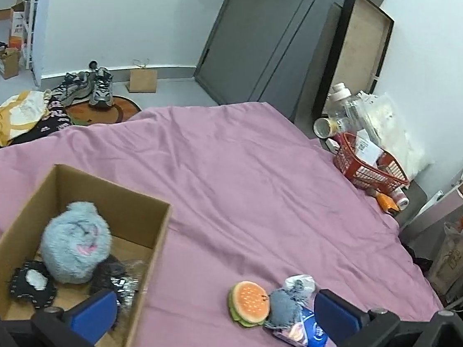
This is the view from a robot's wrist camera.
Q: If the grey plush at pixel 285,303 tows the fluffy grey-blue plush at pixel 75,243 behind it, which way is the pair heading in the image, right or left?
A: right
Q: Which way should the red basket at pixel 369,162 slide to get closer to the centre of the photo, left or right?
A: left
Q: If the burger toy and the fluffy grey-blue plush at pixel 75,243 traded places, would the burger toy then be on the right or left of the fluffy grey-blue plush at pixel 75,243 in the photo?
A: left
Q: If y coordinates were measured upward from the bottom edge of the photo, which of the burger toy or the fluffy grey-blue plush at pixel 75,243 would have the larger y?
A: the fluffy grey-blue plush
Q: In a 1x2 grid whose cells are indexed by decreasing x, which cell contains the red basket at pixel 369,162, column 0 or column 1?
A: column 0
